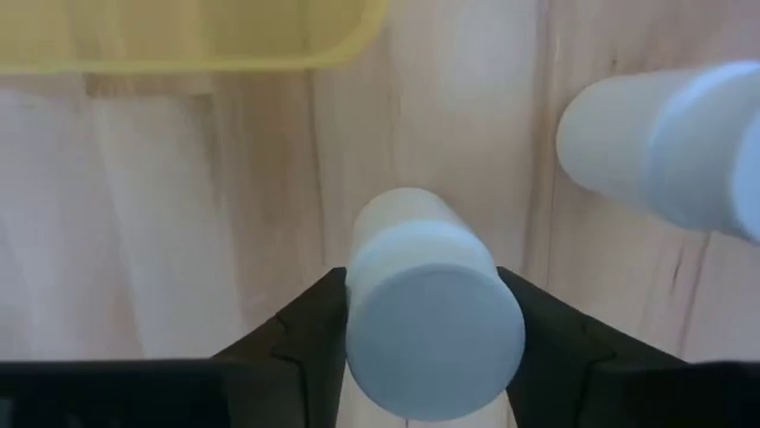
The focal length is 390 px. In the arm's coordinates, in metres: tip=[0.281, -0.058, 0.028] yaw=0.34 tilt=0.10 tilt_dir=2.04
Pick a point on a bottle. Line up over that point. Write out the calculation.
Bottle: pixel (434, 327)
Going straight down, the gripper lands at: (419, 283)
Error right in the image ≈ 0.000 m
Error up in the image ≈ 0.006 m (as if seen from straight overhead; perspective puts the point's pixel below the landing spot)
Image right, in the arm's axes = (cos(yaw), sin(yaw)) = (cos(0.34), sin(0.34)) = (0.943, 0.333)
Image up, in the arm's axes = (-sin(yaw), cos(yaw)) = (-0.333, 0.943)
Move = error right · image right + error up · image up = 0.000 · (0.943, 0.333) + 0.006 · (-0.333, 0.943) = (-0.002, 0.006) m
Goal = tip + move = (0.281, -0.058) + (-0.002, 0.006) = (0.279, -0.052) m
Distance to move = √((-0.002)² + 0.006²) = 0.006 m
Lined up already (within 0.02 m)? 0.006 < 0.02, so yes
